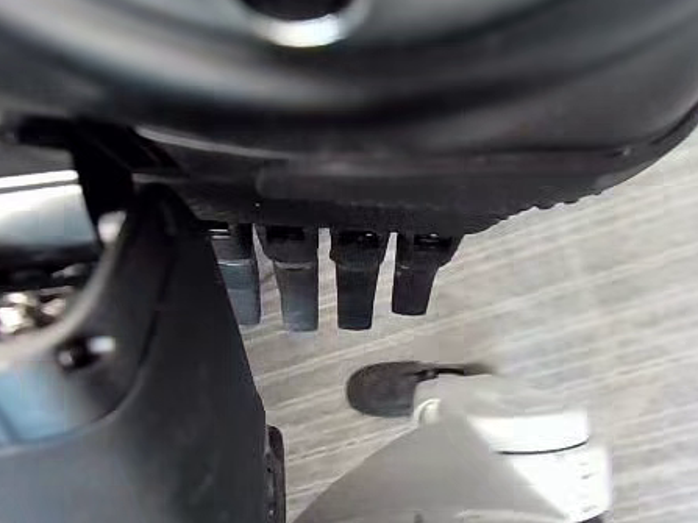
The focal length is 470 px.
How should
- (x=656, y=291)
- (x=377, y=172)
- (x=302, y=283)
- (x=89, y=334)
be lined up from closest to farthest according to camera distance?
(x=89, y=334) → (x=377, y=172) → (x=302, y=283) → (x=656, y=291)

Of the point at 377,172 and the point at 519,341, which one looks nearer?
the point at 377,172

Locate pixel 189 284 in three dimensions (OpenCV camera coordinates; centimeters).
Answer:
(-2.1, 0.3, 6.3)

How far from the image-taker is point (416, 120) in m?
0.06

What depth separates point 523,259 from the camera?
0.57 m

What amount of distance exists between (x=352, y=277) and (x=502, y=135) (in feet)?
0.30

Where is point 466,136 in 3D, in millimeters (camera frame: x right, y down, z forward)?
(15, -16, 62)

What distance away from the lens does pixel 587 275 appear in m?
0.55

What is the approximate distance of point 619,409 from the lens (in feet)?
1.75

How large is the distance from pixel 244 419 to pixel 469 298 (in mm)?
526

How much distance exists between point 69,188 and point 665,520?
2.265 ft

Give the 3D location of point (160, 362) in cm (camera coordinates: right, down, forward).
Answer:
(-2.2, 1.2, 5.4)

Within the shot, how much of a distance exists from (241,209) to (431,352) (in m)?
0.52

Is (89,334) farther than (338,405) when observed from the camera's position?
No

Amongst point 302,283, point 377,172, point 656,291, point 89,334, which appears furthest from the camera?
point 656,291

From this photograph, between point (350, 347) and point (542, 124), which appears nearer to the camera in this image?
point (542, 124)

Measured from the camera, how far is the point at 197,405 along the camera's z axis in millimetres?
61

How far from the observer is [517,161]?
6.7 cm

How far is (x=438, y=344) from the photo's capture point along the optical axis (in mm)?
575

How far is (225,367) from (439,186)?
0.04m

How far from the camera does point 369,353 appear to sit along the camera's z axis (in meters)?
0.59

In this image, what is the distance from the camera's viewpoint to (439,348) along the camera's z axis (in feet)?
1.88

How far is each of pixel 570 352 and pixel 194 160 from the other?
57.4 centimetres
